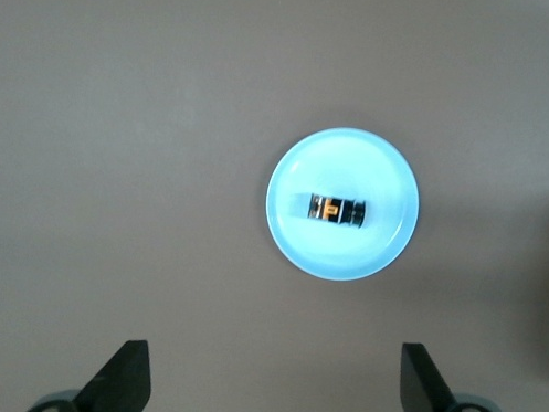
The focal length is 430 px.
What's the distance from my viewpoint to the surface at (441, 103)? No need to be exact.
=> ~520mm
Can you tell how far the surface at (12, 19) is from the camera? No need to be exact.
=> ~549mm
What depth would a depth sensor at the camera report for the surface at (360, 86)? No need to be exact.
=> ~525mm
How far away from the viewer does the surface at (61, 289) sit? No need to be exact.
=> ~574mm
Tell me how far into the scene the surface at (318, 85) sits, measured from the camera. No need to be exact.
=> ~529mm
Estimate depth: the surface at (56, 377). No need to be exact.
=> ~584mm
Find the distance between the surface at (120, 314) and the camera. No need to be exact.
=> ~571mm
